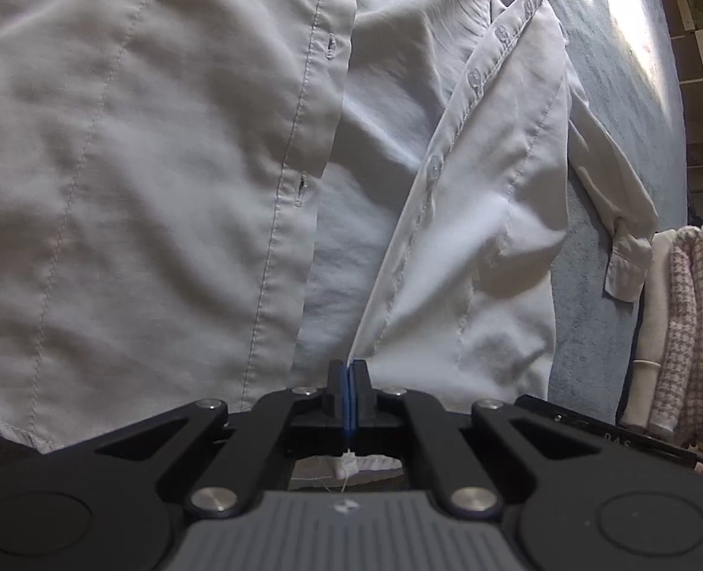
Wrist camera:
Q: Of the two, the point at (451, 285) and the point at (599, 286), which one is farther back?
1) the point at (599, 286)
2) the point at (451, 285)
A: 1)
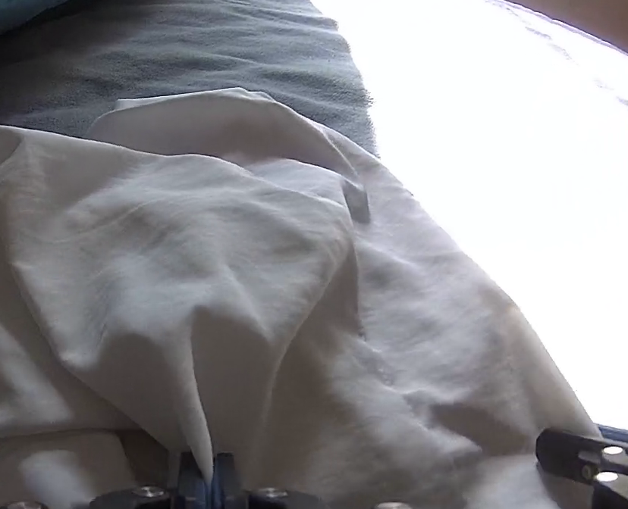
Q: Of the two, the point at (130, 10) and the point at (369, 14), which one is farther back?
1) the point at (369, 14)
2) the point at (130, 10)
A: 1)
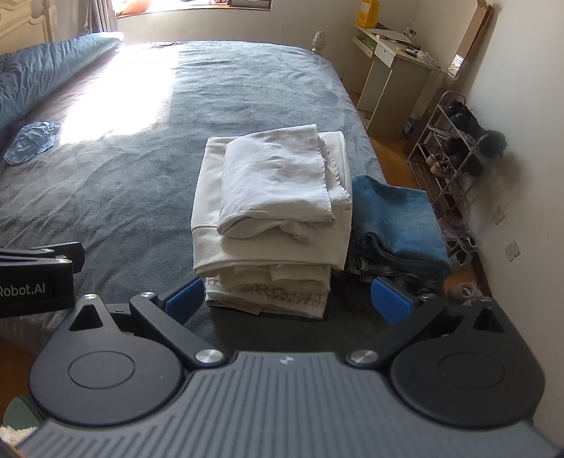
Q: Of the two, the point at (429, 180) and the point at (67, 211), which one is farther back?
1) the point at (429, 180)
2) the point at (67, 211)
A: 1)
